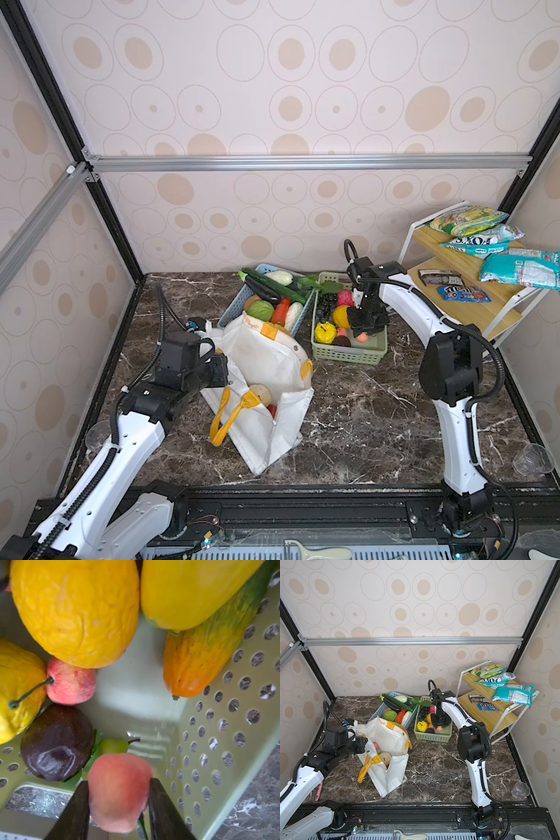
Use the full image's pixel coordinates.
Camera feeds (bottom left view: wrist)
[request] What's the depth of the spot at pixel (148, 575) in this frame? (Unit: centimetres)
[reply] 7.1
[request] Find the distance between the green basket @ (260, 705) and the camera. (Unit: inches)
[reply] 3.5
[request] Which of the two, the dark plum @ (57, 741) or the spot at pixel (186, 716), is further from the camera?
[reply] spot at pixel (186, 716)
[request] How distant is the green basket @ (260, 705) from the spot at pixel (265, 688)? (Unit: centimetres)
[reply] 0.9
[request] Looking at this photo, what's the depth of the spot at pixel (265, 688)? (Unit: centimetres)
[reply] 9.0
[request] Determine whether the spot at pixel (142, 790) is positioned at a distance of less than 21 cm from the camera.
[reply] yes
